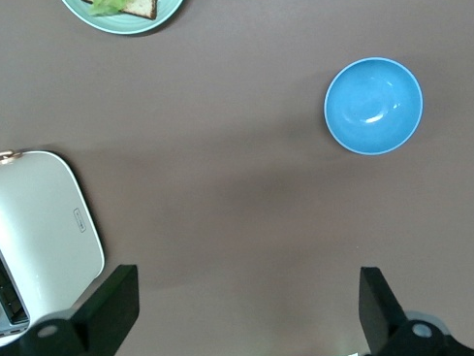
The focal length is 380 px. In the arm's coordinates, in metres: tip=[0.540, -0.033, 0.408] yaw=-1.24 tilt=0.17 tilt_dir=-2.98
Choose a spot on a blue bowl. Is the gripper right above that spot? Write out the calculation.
Blue bowl: at (373, 99)
Spot straight below the gripper: (275, 105)
Offset right in the image ≈ 0.145 m
Offset up in the image ≈ 0.008 m
Image right, in the arm's axes = (cos(yaw), sin(yaw)) = (cos(-1.24), sin(-1.24)) = (0.325, -0.946)
Image up, in the arm's axes = (-sin(yaw), cos(yaw)) = (0.946, 0.325)
Move = offset right · image right + offset up · image up = 0.145 · (0.325, -0.946) + 0.008 · (0.946, 0.325) = (0.055, -0.135) m
Goal = tip + move = (0.540, -0.033) + (0.055, -0.135) = (0.595, -0.168) m
Length of the move = √(0.055² + (-0.135)²) = 0.146 m
Lined up (within 0.02 m)? 0.146 ≥ 0.02, so no
